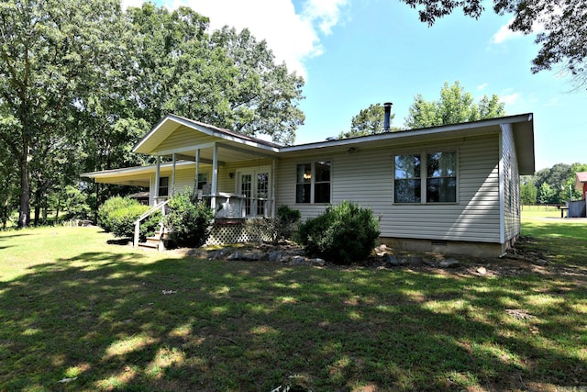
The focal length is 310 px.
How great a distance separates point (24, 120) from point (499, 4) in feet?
70.4

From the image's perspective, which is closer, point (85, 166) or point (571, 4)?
point (571, 4)

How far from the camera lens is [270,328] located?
3.13m

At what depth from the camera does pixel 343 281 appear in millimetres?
5043

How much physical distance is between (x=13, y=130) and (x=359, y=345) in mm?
22832

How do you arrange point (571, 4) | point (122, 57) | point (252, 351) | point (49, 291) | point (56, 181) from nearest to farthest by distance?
point (252, 351)
point (49, 291)
point (571, 4)
point (122, 57)
point (56, 181)

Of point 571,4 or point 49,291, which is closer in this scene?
point 49,291

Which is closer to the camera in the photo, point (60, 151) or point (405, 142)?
point (405, 142)

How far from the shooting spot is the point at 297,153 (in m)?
10.7

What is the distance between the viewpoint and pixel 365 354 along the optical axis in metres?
2.56

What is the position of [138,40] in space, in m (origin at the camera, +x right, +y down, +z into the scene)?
(-10.90, -10.87, 21.52)

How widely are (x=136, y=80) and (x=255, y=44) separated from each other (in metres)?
11.1

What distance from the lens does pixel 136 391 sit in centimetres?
209

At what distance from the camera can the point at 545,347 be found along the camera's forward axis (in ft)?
8.90

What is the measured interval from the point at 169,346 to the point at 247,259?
4.25 meters

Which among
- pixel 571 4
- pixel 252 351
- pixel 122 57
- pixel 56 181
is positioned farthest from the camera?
pixel 56 181

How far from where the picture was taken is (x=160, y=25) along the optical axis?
2309 centimetres

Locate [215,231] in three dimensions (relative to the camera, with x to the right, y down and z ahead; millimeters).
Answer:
(-2358, 1088, 9336)

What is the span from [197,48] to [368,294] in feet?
80.3

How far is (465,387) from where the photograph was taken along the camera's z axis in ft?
6.95

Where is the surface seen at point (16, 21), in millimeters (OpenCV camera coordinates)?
(-13931, -8750, 15406)

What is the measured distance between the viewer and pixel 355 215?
6.68m

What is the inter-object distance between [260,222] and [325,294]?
581cm
